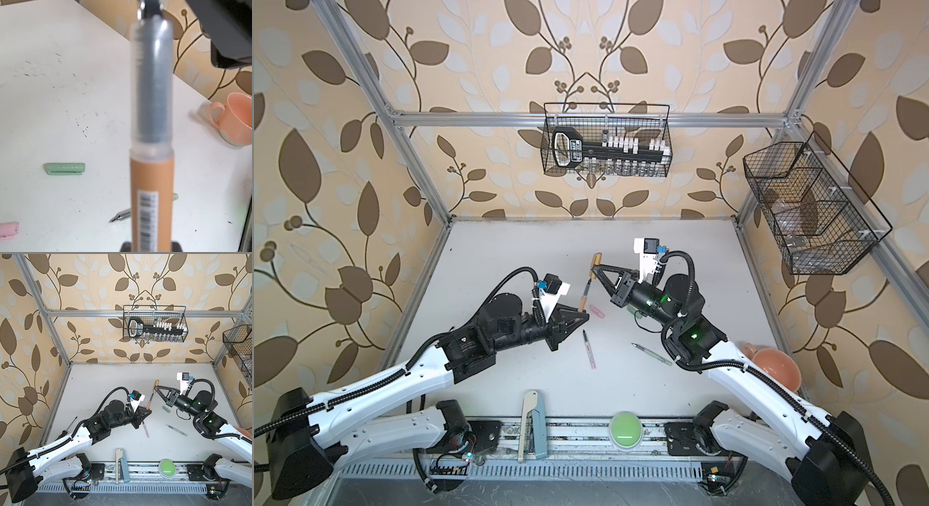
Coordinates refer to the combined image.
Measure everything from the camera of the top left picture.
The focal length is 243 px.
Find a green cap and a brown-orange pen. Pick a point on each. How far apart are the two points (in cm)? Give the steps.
Green cap: pixel (64, 168), depth ≈ 36.9 cm
Brown-orange pen: pixel (151, 202), depth ≈ 6.3 cm
Difference in the image plane ≈ 14.2 cm
Depth difference = 36.9 - 6.3 = 30.6 cm
Distance = sqrt(difference in the image plane^2 + depth difference^2) = sqrt(14.2^2 + 30.6^2) = 33.7 cm
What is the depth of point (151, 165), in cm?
6.1
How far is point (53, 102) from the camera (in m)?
0.455
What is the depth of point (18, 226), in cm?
30.1
